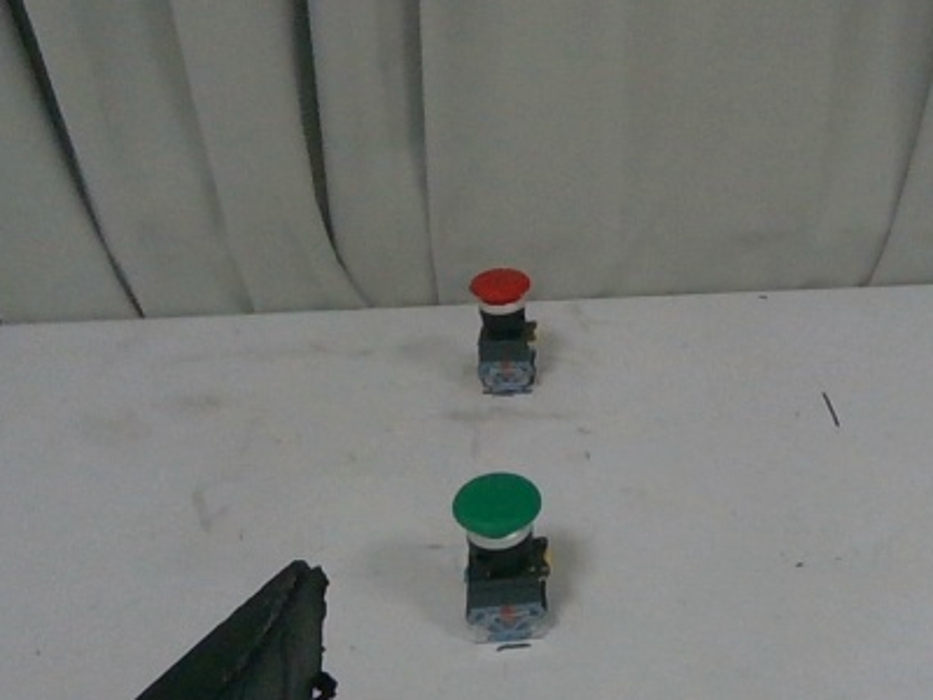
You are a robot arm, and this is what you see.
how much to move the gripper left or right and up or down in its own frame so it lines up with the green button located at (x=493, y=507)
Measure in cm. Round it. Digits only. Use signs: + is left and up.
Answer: +5, -18
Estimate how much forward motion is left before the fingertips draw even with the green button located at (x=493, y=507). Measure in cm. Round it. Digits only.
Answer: 23
